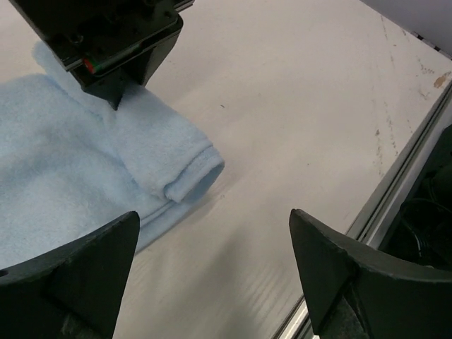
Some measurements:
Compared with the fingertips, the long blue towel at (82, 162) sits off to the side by 10.4 cm left.
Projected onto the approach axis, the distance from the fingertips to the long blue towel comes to 6.4 cm.
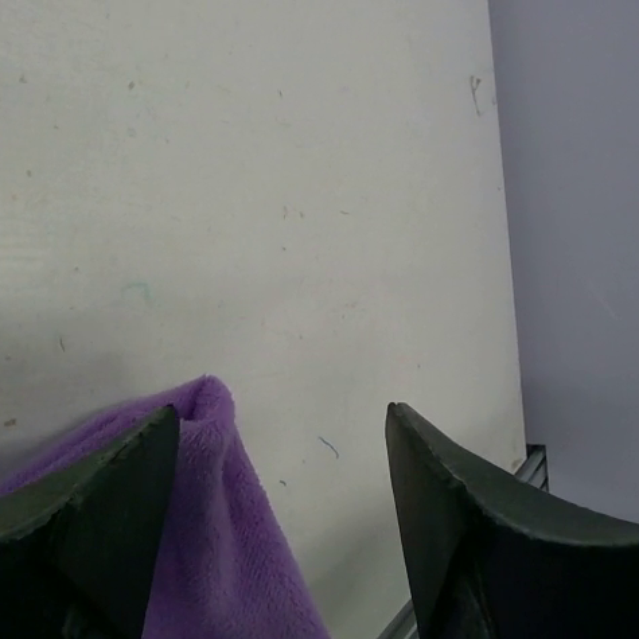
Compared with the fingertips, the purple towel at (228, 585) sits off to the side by 2.1 cm left.
